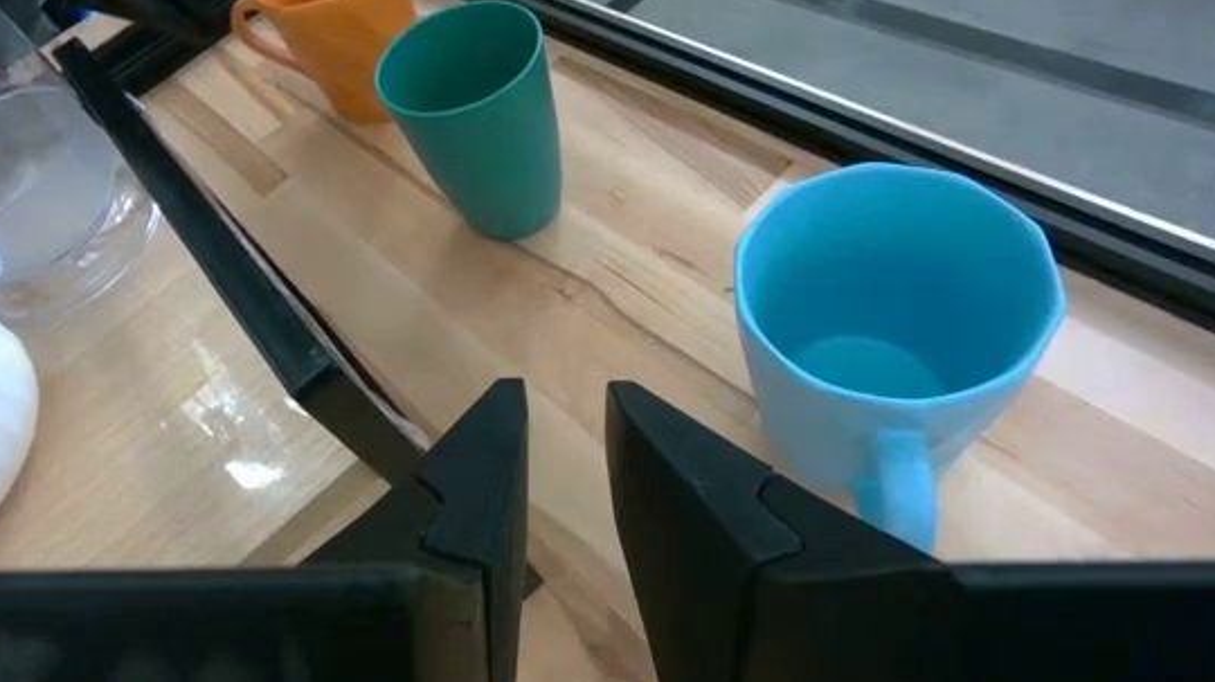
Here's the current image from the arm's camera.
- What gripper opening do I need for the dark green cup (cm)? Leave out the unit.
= 6.9
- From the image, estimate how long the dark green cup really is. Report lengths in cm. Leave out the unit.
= 11.5
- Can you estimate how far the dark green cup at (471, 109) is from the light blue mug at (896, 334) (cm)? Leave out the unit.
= 19.0
